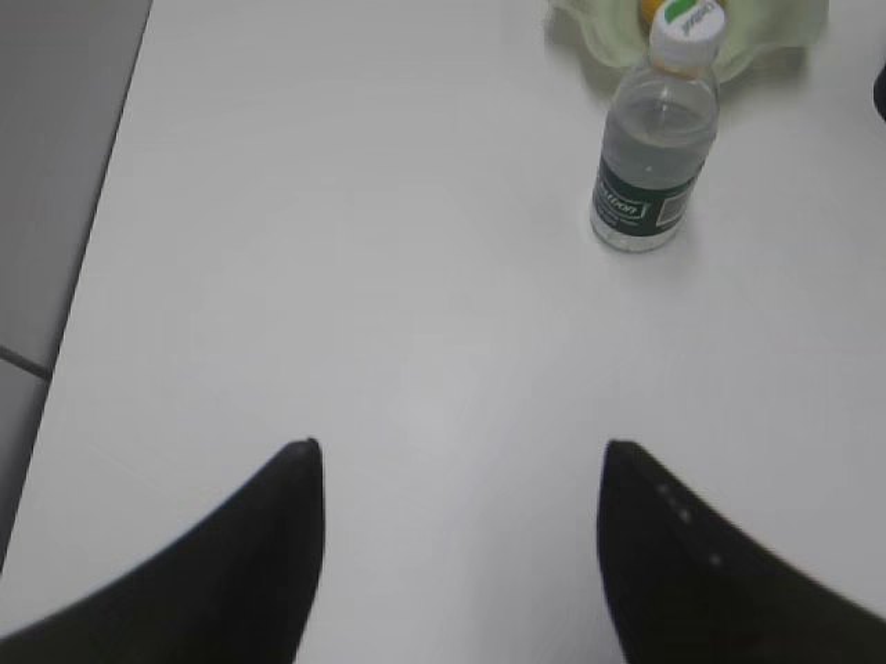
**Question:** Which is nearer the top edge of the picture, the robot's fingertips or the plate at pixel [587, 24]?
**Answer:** the plate at pixel [587, 24]

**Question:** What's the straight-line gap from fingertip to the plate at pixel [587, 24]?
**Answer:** approx 0.45m

